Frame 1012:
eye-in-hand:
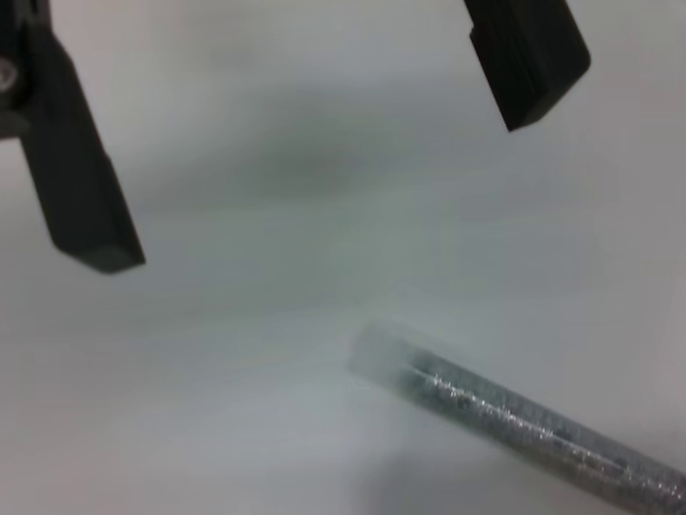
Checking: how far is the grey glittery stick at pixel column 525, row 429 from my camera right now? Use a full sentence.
From where the picture was taken, the grey glittery stick at pixel column 525, row 429 is about 19.4 cm away.
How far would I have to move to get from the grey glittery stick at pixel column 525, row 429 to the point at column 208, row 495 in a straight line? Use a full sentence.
The segment joining the grey glittery stick at pixel column 525, row 429 and the point at column 208, row 495 has a length of 9.0 cm.
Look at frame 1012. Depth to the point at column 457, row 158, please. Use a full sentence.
In camera coordinates, the point at column 457, row 158 has a depth of 23.3 cm.
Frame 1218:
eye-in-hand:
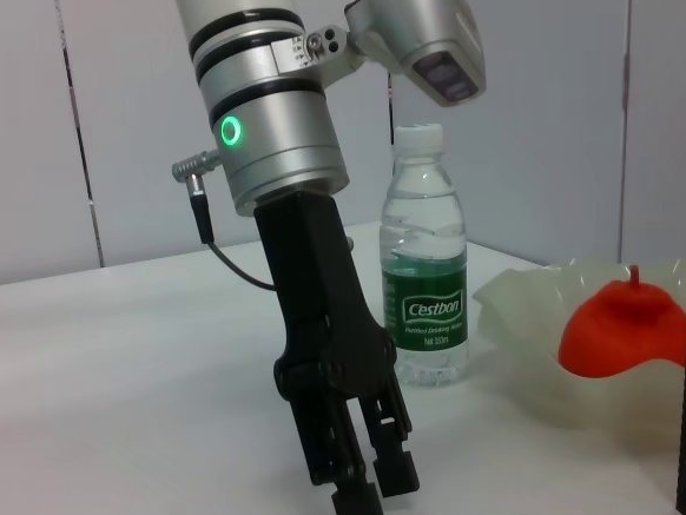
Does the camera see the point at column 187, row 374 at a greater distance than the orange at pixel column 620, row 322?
yes
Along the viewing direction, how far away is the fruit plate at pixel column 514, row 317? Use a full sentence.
Relative to the camera, the fruit plate at pixel column 514, row 317 sits at a depth of 51.4 cm.
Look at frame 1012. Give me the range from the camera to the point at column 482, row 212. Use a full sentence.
The z-distance from the camera to the point at column 482, row 212 is 22.7 cm.
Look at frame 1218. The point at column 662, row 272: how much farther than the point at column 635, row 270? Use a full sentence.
The depth of the point at column 662, row 272 exceeds that of the point at column 635, row 270 by 9.3 cm.
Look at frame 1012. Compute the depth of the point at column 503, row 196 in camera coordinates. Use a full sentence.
Relative to the camera, the point at column 503, row 196 sits at a depth of 22.8 cm.
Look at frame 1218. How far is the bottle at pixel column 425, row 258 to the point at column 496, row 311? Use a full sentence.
The actual distance between the bottle at pixel column 425, row 258 and the point at column 496, row 311 is close to 7.3 cm.
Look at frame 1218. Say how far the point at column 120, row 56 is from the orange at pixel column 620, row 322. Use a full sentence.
Measured in 3D, the distance from the point at column 120, row 56 to the orange at pixel column 620, row 322 is 63.0 cm.
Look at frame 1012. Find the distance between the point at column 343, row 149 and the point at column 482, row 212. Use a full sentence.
In the real scene, the point at column 343, row 149 and the point at column 482, row 212 are separated by 5.0 cm, point to point.
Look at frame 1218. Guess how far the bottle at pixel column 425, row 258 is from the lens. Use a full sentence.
The bottle at pixel column 425, row 258 is at a depth of 46.3 cm.
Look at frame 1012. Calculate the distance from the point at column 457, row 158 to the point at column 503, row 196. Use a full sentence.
As the crow flies, the point at column 457, row 158 to the point at column 503, row 196 is 2.0 cm.
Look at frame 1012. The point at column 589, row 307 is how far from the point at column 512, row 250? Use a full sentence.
The point at column 589, row 307 lies at a distance from the point at column 512, row 250 of about 2.8 cm.
